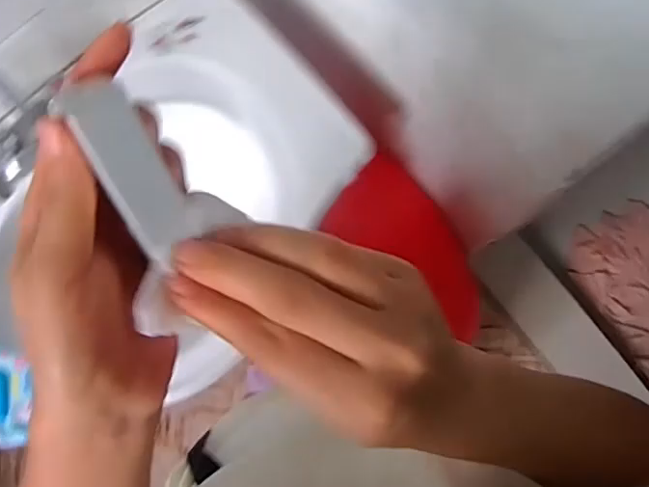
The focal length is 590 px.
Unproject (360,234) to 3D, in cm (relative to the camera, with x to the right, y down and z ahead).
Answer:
(4.6, -1.1, 76.5)

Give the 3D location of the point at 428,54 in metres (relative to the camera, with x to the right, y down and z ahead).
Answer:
(0.111, -0.196, 0.595)

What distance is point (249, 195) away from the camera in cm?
70.4

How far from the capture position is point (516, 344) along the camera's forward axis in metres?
1.440

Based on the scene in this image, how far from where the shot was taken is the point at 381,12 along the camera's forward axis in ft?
2.057

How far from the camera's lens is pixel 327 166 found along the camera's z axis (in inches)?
26.83

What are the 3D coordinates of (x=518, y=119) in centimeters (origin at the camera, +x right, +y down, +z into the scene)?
(18.5, -11.2, 53.0)

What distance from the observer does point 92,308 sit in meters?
0.201

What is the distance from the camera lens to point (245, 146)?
2.280 feet

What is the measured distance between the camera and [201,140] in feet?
2.314

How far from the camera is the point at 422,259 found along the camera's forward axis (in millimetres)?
852

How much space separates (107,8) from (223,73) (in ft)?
0.559

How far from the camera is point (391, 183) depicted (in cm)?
83.3

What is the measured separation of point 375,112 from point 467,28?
1.128 feet
